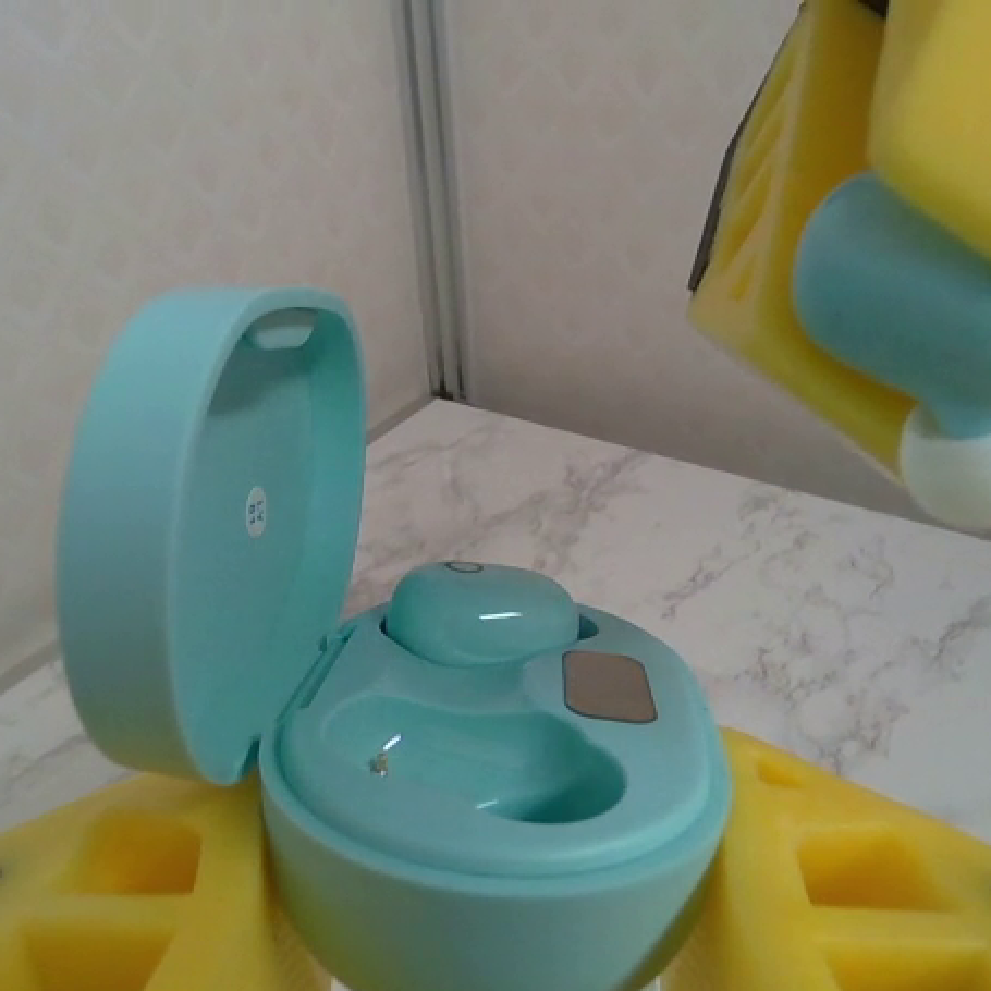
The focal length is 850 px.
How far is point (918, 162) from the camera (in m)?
0.050
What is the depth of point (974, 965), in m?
0.054
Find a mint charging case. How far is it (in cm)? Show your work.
Pixel: (495, 833)
Edge pixels: (93, 390), (651, 977)
Apparent span = √((651 - 93)² + (977 - 390)²) = 810 px
Physical span ≈ 5.7 cm
Depth = focal length × physical span / apparent span = 850 × 5.7 / 810 = 6.0 cm
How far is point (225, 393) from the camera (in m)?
0.076
